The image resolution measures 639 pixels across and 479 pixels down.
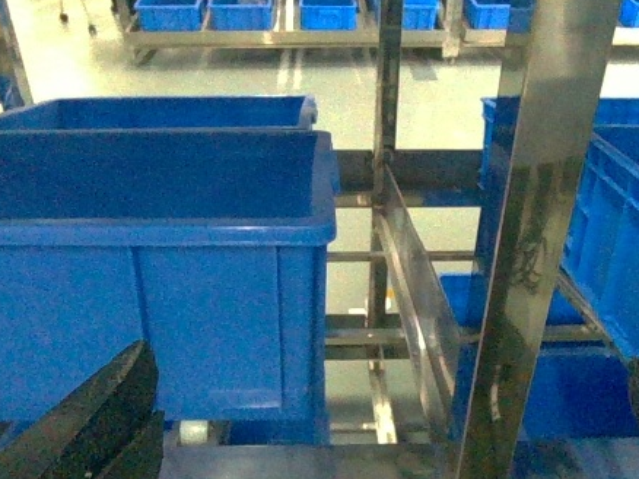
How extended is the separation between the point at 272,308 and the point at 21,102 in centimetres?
80.8

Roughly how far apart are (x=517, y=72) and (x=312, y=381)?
296 millimetres

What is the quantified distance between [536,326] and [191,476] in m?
0.271

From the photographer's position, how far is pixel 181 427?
1.610 ft

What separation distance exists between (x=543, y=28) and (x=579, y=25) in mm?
16

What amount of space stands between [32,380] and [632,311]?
505mm

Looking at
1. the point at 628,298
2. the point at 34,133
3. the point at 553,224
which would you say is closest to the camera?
the point at 553,224

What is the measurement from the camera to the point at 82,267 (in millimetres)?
422

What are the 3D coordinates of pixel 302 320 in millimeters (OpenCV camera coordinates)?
(-12, 61, 445)

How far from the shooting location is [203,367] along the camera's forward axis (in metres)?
0.461

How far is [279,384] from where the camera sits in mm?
463

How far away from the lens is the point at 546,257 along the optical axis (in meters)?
0.315

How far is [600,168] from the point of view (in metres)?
0.572

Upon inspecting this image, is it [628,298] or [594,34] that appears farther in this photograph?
[628,298]

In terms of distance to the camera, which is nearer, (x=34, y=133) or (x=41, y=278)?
(x=41, y=278)

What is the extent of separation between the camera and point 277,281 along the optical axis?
42.5cm

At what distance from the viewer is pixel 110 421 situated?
0.085 meters

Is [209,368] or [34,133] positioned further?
[34,133]

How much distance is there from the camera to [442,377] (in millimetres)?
573

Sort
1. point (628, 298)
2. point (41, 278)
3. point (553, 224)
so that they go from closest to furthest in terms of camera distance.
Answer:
point (553, 224), point (41, 278), point (628, 298)

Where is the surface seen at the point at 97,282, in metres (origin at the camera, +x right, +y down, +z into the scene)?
(-0.157, 0.030, 0.428)

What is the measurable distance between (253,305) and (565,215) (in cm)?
22.9

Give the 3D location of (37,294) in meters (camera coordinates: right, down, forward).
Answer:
(-0.203, 0.039, 0.437)
